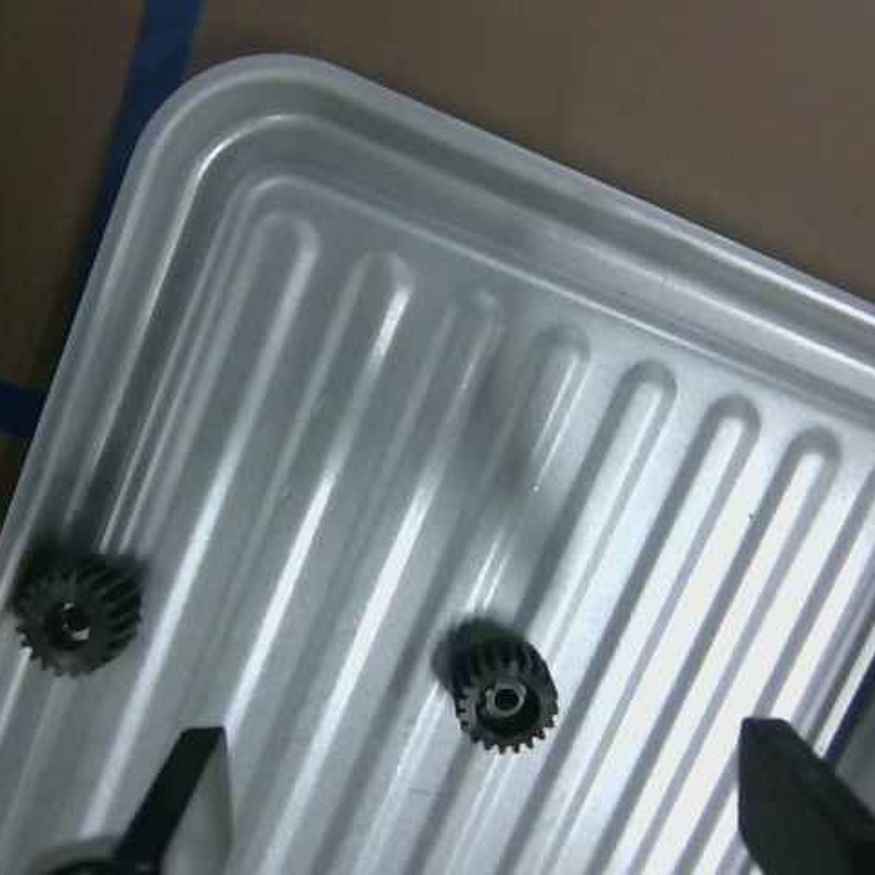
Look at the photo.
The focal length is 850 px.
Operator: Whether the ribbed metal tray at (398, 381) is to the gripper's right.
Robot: no
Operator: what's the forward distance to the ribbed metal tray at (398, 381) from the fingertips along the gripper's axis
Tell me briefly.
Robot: It's 2.1 cm.
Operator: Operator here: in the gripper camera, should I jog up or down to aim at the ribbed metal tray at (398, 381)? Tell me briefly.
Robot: Go up.
